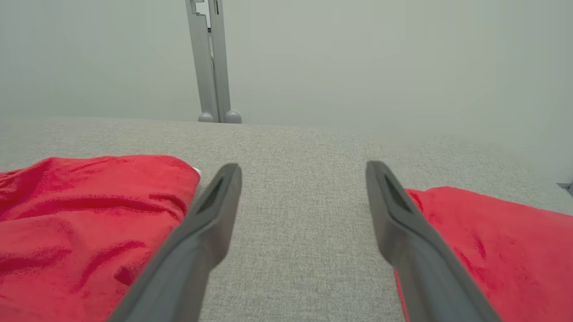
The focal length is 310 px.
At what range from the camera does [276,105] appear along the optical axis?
29.95 inches

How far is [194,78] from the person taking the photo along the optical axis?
72.7 centimetres

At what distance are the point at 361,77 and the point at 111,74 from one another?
1.910ft

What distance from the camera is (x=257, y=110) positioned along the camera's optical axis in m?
0.773

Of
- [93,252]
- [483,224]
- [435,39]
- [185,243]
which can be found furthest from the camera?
[435,39]

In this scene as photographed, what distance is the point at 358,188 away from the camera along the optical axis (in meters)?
0.319

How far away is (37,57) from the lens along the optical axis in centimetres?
72.1

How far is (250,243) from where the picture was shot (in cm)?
25.5

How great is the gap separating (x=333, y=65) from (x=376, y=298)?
570mm

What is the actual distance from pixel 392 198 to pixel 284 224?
0.188m

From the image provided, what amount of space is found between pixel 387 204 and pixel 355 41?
0.646 meters

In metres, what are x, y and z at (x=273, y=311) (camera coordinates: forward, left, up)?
(0.210, 0.008, -0.099)

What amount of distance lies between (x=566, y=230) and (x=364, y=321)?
17.4 cm

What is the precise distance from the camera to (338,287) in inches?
8.85

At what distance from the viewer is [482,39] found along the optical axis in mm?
634

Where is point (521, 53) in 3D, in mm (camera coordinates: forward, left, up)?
(642, -501, 228)

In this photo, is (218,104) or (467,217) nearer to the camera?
(467,217)

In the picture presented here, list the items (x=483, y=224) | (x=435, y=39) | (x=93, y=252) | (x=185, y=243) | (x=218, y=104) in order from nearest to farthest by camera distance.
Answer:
(x=185, y=243) → (x=93, y=252) → (x=483, y=224) → (x=435, y=39) → (x=218, y=104)

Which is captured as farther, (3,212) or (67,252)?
(3,212)

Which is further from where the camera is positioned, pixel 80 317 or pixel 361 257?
pixel 361 257

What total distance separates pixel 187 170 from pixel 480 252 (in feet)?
0.791

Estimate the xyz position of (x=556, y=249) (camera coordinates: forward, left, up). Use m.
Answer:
(0.215, -0.189, -0.062)

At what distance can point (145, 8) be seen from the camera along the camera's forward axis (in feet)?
2.126
